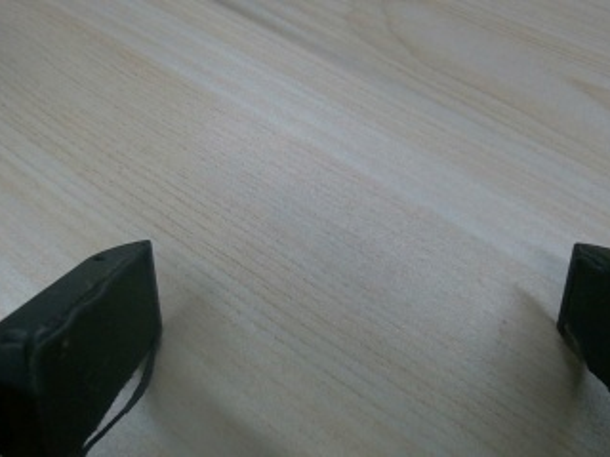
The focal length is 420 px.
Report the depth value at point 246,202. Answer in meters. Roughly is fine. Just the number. 0.11
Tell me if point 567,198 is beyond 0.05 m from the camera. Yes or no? yes
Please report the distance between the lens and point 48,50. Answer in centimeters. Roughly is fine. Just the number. 14
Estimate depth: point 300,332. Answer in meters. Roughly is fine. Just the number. 0.10
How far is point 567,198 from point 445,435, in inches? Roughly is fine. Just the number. 3
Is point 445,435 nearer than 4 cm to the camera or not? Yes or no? no
